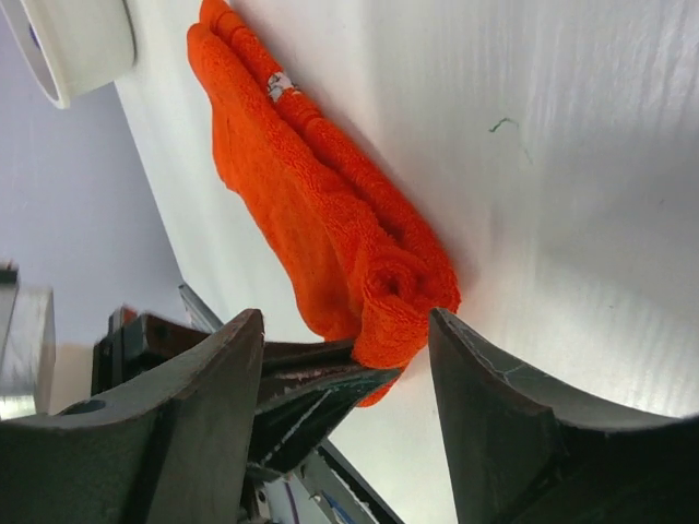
Prompt: What's the camera depth reading for the point at 584,445 in centimeters?
Response: 5.1 cm

Prompt: Range to the point at 169,26 in centimeters?
Response: 35.3 cm

Prompt: Is the point at 589,194 less than 10 cm away from where the picture was taken? Reply YES or NO.
Response: NO

Prompt: is the point at 31,265 further away than 32 cm from cam
Reply YES or NO.
Response: YES

